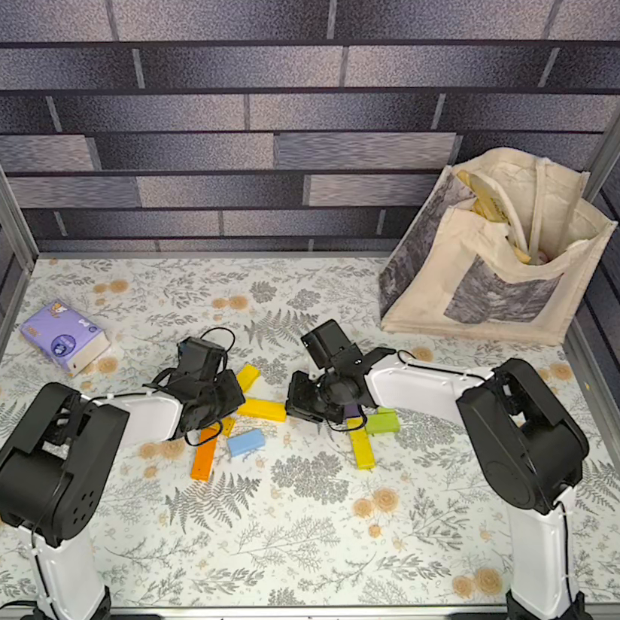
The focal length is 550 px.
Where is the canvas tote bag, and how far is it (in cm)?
(493, 244), 88.9 cm
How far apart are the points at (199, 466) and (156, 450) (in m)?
0.085
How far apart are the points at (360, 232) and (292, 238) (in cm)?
15.4
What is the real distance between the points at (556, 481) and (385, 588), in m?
0.372
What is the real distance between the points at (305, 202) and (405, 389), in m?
0.610
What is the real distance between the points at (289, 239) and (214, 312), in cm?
25.9
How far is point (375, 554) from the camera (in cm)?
83.6
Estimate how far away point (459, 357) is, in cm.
106.5
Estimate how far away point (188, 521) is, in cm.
86.7
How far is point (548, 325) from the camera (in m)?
1.053
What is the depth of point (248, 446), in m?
0.940
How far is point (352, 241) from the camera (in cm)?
125.8
